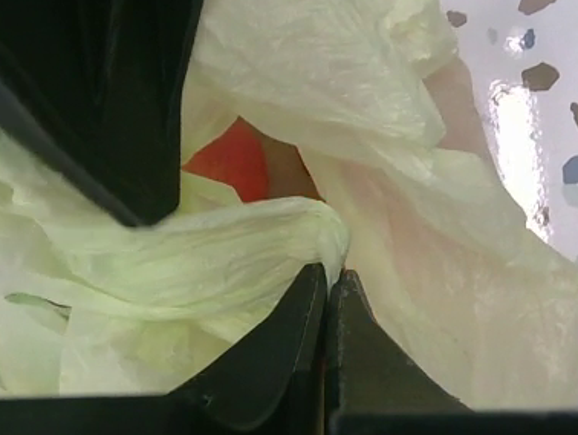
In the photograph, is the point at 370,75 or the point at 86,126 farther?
the point at 370,75

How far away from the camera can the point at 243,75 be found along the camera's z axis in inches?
6.55

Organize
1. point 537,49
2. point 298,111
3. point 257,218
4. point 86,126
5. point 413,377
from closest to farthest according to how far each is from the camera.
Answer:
point 413,377 < point 86,126 < point 257,218 < point 298,111 < point 537,49

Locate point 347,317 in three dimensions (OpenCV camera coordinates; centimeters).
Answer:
(1.1, 1.8, 10.9)

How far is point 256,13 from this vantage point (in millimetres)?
168

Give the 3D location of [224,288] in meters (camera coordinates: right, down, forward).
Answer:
(-0.015, 0.017, 0.146)

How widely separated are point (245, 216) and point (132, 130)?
1.35 inches

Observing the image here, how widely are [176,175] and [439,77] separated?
19.3cm

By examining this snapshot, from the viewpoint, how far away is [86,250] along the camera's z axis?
5.79 inches

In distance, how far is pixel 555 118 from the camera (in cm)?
28.0

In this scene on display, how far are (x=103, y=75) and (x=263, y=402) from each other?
67 millimetres

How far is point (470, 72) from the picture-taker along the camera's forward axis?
0.290 m

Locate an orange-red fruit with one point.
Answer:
(228, 158)

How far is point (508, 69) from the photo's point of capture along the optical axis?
286mm

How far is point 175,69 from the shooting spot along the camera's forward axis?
0.127m

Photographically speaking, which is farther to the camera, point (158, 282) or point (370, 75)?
point (370, 75)

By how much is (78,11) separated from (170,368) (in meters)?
0.085

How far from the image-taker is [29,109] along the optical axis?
97 mm
